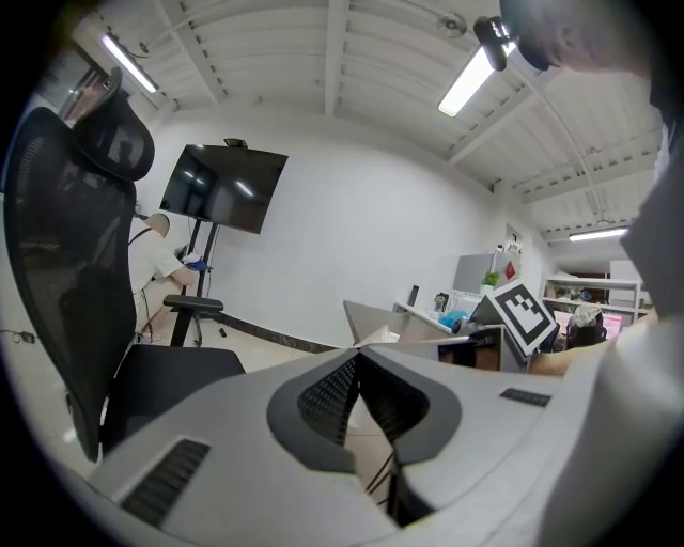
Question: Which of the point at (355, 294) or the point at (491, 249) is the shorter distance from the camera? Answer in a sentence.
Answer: Of the point at (355, 294) and the point at (491, 249), nearest the camera position is the point at (355, 294).

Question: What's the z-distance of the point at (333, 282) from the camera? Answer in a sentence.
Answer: The distance between the lens and the point at (333, 282) is 4.9 ft.

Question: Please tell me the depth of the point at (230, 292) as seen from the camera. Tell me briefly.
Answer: The camera depth at the point at (230, 292) is 4.5 ft.

